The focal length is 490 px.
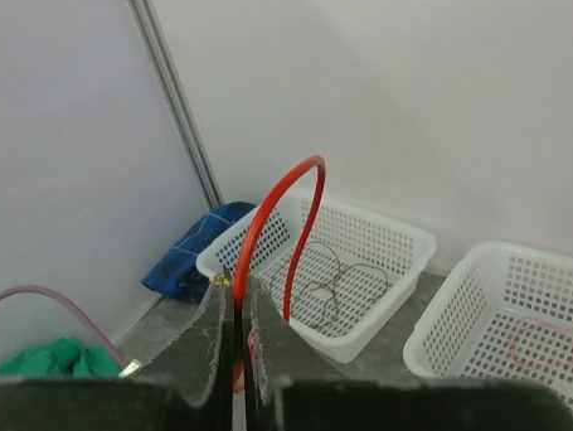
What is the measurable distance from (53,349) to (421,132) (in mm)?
689

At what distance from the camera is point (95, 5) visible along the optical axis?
82.2 cm

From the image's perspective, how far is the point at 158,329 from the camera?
0.92 meters

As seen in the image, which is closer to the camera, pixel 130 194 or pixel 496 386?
pixel 496 386

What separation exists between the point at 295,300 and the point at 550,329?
392mm

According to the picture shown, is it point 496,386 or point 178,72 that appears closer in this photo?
point 496,386

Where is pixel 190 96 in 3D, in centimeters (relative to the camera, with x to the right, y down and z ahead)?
(-19.3, -24.0, 98.0)

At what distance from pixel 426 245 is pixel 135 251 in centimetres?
56.0

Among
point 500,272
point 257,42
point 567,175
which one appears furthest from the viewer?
point 257,42

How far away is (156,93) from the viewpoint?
96.2 centimetres

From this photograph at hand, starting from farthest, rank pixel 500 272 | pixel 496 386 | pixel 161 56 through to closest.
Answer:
1. pixel 161 56
2. pixel 500 272
3. pixel 496 386

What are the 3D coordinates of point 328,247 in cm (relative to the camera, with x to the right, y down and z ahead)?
(7.9, 6.2, 96.6)

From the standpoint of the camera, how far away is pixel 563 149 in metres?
0.66

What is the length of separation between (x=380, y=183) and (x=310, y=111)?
17.1cm

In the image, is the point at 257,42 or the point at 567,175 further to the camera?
the point at 257,42

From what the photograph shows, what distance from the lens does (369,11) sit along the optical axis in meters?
0.68

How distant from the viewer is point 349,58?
74.2cm

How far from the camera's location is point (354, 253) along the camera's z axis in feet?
3.03

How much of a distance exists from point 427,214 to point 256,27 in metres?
0.42

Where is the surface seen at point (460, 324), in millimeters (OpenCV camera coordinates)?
(245, 154, 715)

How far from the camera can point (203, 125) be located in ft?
3.33

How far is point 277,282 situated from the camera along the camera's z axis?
36.48 inches

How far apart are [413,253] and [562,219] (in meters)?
0.21
